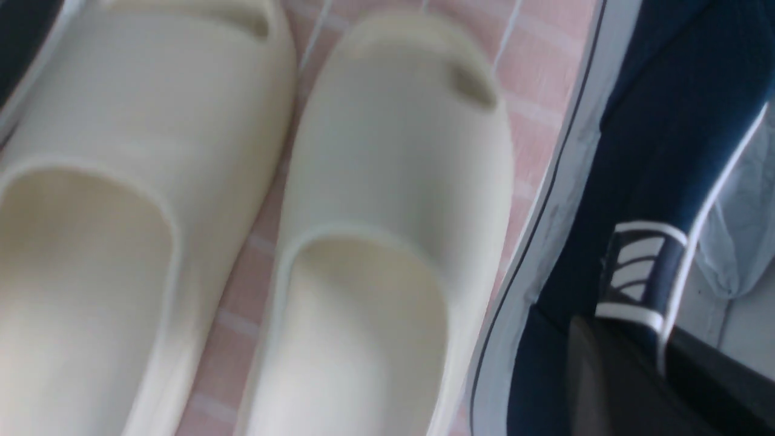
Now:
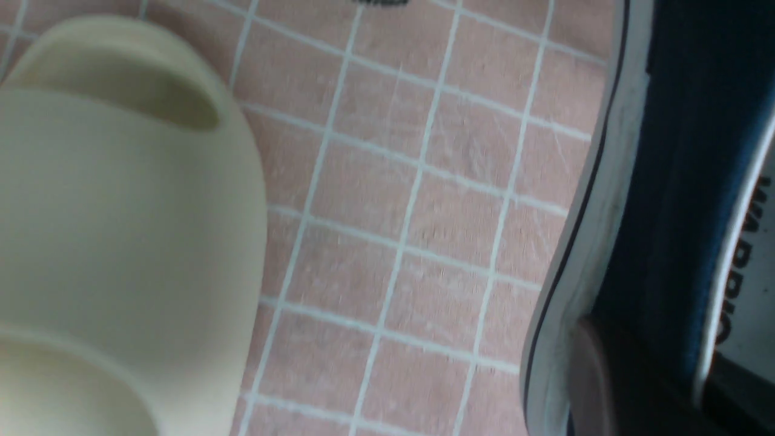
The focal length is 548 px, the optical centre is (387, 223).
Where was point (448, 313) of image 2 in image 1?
hidden
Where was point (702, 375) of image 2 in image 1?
on the gripper
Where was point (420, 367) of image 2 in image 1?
hidden
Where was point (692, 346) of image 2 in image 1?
on the gripper
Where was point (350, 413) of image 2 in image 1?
hidden
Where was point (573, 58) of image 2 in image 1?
out of view
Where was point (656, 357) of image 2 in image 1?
on the gripper
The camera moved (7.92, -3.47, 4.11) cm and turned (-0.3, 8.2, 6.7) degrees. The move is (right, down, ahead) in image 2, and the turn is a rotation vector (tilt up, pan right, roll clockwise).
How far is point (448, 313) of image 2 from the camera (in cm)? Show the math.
Match in image 1: hidden, so can't triangulate
Estimated depth ≈ 27.5 cm
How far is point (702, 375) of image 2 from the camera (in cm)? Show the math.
Match in image 1: it moves with the camera, so can't triangulate
Estimated depth ≈ 8.9 cm
